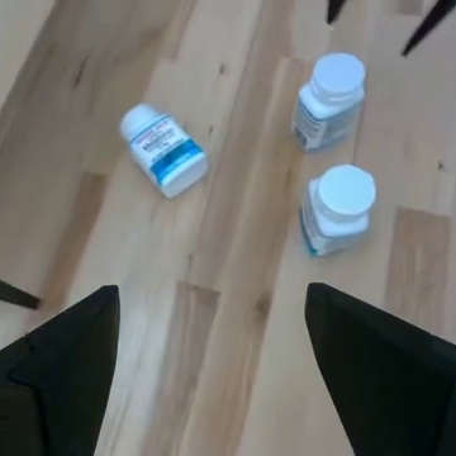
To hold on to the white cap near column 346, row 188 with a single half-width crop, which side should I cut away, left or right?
left
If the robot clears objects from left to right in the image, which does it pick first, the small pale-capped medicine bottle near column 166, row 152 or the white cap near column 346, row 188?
the small pale-capped medicine bottle
